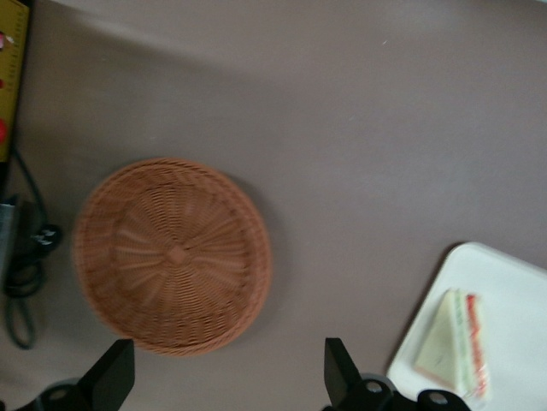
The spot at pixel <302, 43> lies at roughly 47.0 centimetres from the camera.
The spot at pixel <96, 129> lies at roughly 50.7 centimetres from the camera.
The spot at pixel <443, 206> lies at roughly 48.6 centimetres from the camera.
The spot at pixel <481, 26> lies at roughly 45.1 centimetres from the camera.
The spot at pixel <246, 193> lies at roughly 50.4 centimetres from the camera.
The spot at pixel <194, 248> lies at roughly 50.7 centimetres from the camera.
